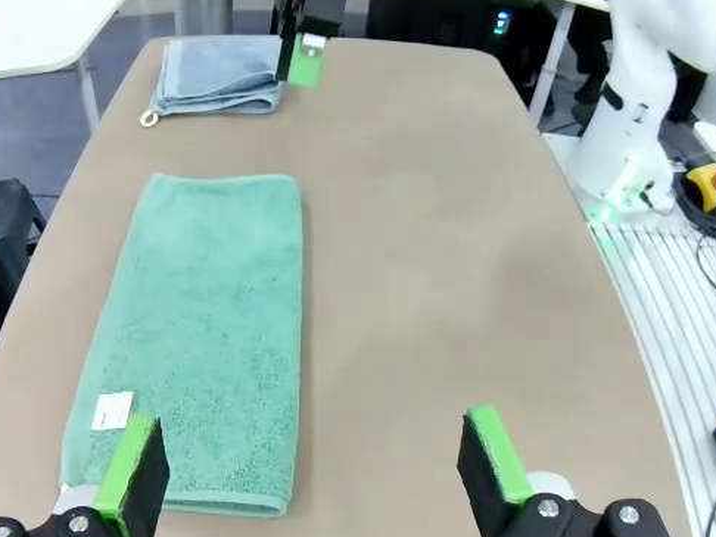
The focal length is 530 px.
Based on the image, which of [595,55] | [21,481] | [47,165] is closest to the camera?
[21,481]

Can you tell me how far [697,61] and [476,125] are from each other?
1.114 ft

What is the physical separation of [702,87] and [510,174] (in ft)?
10.60

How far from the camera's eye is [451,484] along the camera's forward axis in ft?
1.21

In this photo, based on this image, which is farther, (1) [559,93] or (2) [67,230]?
(1) [559,93]

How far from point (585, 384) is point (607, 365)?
3.7 cm

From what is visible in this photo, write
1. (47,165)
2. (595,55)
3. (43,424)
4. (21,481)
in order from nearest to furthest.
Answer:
1. (21,481)
2. (43,424)
3. (47,165)
4. (595,55)

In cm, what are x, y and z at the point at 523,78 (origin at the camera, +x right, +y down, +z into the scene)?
(86.1, -96.9, 254.5)

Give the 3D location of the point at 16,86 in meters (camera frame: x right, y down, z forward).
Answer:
(-1.819, -1.008, 2.357)

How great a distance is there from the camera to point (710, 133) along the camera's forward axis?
1.04 metres

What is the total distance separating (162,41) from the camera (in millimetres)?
800

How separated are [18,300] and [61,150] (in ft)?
6.29

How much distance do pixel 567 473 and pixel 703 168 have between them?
0.79 m

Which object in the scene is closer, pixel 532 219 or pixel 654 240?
pixel 532 219

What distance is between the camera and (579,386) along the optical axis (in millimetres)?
438

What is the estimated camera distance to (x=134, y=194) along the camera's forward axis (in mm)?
540

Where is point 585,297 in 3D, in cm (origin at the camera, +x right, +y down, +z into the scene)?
(23.1, 2.9, 50.9)

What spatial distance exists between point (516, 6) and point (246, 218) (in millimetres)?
2345

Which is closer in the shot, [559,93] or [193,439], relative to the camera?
[193,439]

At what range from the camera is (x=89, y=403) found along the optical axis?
370 millimetres

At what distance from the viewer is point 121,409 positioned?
36.8 cm

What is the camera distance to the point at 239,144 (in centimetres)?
61.5

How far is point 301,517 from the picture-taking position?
0.34 metres
